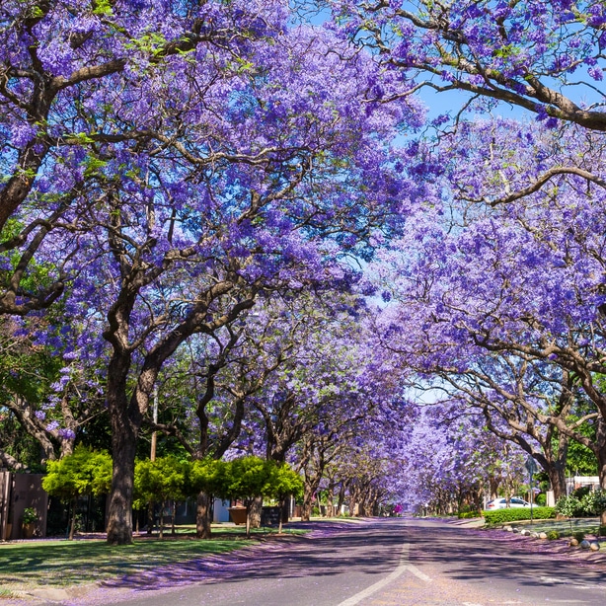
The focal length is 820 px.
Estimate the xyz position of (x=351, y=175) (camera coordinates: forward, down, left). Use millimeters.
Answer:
(20344, -3187, -1218)

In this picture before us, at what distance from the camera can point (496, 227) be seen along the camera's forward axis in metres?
21.5

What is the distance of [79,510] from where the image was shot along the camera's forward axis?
36281 millimetres

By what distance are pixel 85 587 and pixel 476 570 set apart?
22.8 ft

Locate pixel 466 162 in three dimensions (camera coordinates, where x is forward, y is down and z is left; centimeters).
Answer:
(2133, -368, -427)

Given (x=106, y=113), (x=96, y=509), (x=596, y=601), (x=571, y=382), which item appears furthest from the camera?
(x=96, y=509)

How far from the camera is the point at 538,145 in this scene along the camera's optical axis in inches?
891

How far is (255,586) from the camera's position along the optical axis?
1203 cm

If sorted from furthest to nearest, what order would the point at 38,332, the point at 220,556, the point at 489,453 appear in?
the point at 489,453
the point at 38,332
the point at 220,556

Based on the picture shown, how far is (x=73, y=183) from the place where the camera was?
15.8 metres

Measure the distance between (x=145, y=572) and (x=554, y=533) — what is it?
54.2 feet

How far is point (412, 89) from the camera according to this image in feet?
45.2

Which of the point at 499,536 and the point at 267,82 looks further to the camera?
the point at 499,536

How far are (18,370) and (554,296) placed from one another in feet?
61.0

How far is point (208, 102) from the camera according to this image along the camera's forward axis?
16.5 meters

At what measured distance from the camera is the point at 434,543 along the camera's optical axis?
25.7 metres

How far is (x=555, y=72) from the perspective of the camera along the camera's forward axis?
42.6 ft

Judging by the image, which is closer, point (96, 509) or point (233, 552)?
point (233, 552)

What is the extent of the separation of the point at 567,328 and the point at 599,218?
9.38 ft

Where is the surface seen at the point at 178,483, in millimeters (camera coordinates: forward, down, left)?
(25734, 5682, 3939)

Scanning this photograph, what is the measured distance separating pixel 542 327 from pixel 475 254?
8.90ft

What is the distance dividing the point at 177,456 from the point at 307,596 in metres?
36.4
